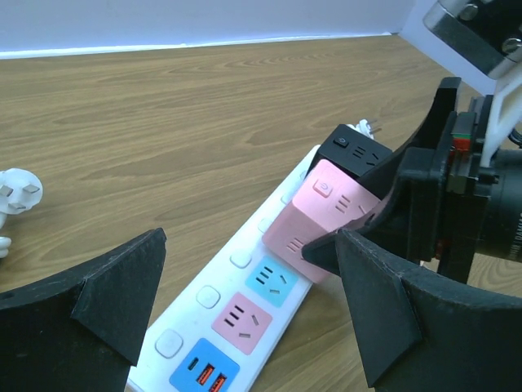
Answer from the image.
> To tow the black cube adapter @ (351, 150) closer to the centre of the photo, which side of it should the rope be tied to, right or left?
left
> Suppose the black cube adapter gets nudged to the left in the picture; would it end up more centred?
yes
> Discarding the one that sits higher in the picture, which of the black cube adapter or the white power strip is kept?
the white power strip
